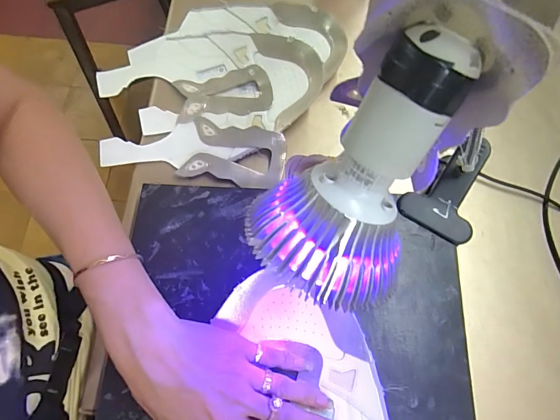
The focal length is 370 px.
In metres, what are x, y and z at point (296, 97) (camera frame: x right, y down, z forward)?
(0.019, -0.128, 0.422)

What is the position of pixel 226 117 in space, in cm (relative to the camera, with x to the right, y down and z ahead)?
(-6.0, -10.3, 41.5)

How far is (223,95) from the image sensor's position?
1.395 feet

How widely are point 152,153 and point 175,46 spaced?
0.143 metres

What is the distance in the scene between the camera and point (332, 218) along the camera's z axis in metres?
0.176

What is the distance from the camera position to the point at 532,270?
0.377m

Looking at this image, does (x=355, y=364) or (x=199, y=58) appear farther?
(x=199, y=58)

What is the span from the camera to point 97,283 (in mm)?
264

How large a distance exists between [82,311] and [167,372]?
6.92 inches

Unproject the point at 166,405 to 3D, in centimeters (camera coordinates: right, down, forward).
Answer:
(-7.9, 13.6, 25.9)

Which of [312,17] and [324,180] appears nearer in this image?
[324,180]

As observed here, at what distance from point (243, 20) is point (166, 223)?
10.89 inches

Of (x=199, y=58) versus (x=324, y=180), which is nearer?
(x=324, y=180)

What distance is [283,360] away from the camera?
30.0 centimetres

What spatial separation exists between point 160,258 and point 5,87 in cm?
17.9

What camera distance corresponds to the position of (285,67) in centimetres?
43.9

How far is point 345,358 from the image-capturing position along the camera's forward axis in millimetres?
310

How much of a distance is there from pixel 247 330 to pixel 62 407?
7.17 inches

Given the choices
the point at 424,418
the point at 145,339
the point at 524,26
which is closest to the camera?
the point at 524,26

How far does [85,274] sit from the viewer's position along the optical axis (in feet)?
0.869

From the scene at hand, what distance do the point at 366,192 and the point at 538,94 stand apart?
0.367m

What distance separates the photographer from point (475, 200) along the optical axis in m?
0.396

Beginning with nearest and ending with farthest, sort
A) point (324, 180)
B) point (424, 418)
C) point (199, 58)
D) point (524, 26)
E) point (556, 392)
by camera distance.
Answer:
1. point (524, 26)
2. point (324, 180)
3. point (424, 418)
4. point (556, 392)
5. point (199, 58)
